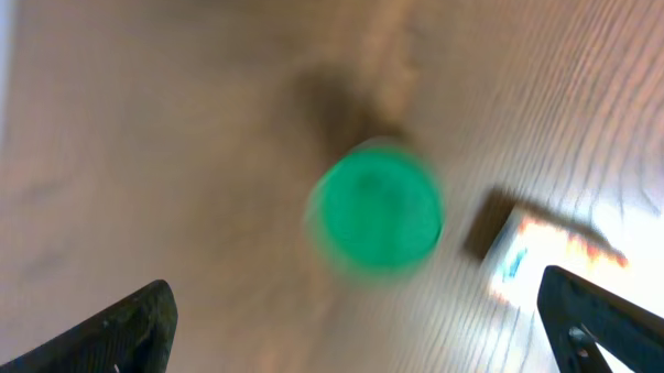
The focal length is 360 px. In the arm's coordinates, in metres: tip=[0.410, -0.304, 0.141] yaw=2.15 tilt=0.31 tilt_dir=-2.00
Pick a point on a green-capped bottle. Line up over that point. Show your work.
Green-capped bottle: pixel (376, 206)
Spot straight below the gripper: (377, 219)
Error right in the picture ~ -0.001 m
Error up in the picture ~ 0.006 m
Picture right, in the arm's axes = (cos(yaw), sin(yaw)) = (cos(2.15), sin(2.15)) = (-0.547, 0.837)
Picture up, in the arm's axes = (-sin(yaw), cos(yaw)) = (-0.837, -0.547)
Move = error right * picture right + error up * picture up = -0.001 * (-0.547, 0.837) + 0.006 * (-0.837, -0.547) = (-0.004, -0.004) m
Goal = tip + move = (0.410, -0.304) + (-0.004, -0.004) = (0.406, -0.308) m
Distance to move = sqrt((-0.004)**2 + (-0.004)**2) = 0.006 m
Lined up already (within 0.02 m)? 0.006 < 0.02, so yes
